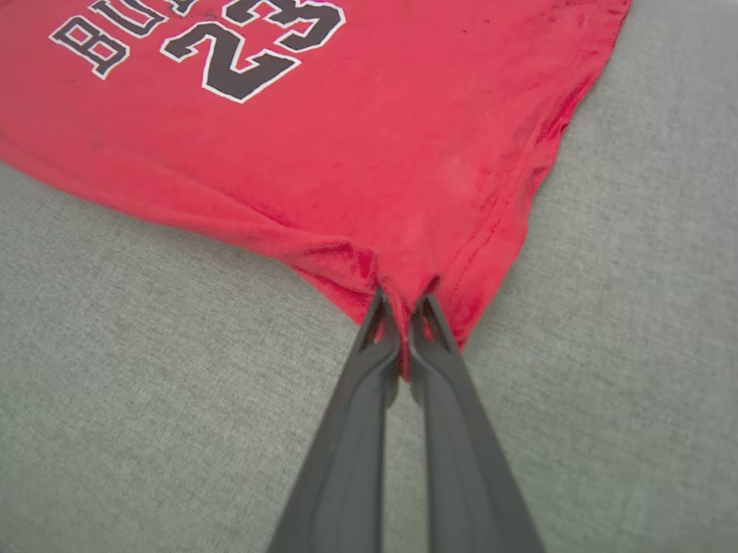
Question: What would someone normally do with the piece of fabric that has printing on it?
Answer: Wear it as a top

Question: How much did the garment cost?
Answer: Can't tell from the photo

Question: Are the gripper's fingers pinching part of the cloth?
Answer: Yes, a corner of it

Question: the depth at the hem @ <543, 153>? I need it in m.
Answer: 0.172 m.

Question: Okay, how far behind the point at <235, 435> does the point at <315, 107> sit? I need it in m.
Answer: by 0.048 m

